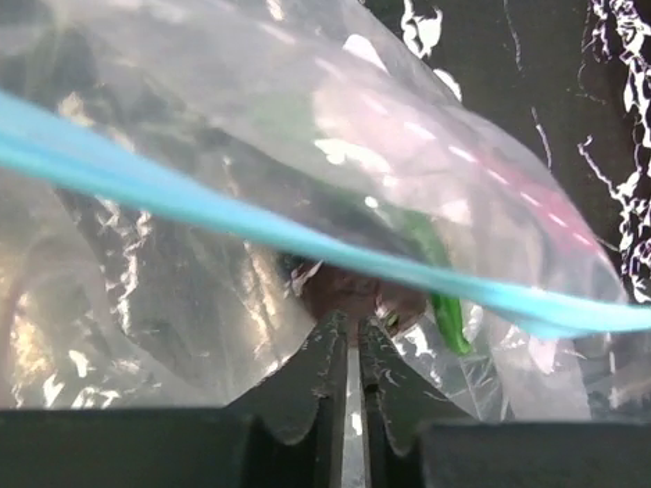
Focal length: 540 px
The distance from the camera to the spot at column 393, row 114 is eleven inches.
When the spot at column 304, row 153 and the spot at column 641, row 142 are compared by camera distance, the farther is the spot at column 641, row 142.
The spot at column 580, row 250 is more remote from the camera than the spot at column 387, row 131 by two inches.
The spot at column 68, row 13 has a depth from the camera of nine inches.
